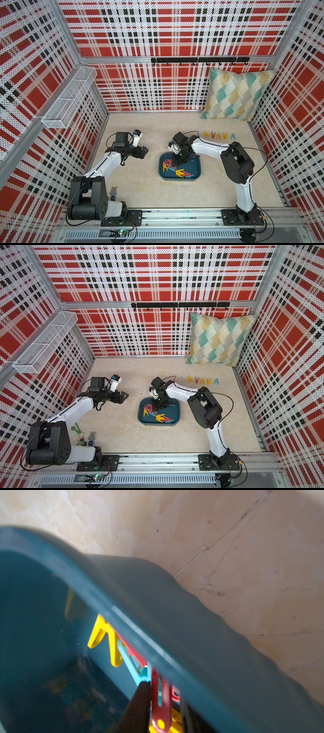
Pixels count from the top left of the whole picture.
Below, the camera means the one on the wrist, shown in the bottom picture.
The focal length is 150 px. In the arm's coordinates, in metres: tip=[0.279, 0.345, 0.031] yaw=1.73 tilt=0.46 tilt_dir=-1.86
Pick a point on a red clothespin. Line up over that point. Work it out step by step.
Red clothespin: at (161, 717)
Spot straight below the gripper: (163, 693)
Offset right in the image ≈ 0.003 m
Offset up in the image ≈ -0.005 m
Image right, in the arm's axes = (cos(yaw), sin(yaw)) = (cos(1.73), sin(1.73)) = (-0.159, 0.987)
Image up, in the arm's axes = (-sin(yaw), cos(yaw)) = (-0.987, -0.159)
Move = offset right × image right + offset up × image up = 0.003 × (-0.159, 0.987) + (-0.005) × (-0.987, -0.159) = (0.004, 0.004) m
New position = tip + move = (0.279, 0.345) + (0.004, 0.004) = (0.283, 0.349) m
Length of the move = √(0.004² + 0.004²) = 0.006 m
Lined up before the move (within 0.02 m)? 0.006 < 0.02, so yes
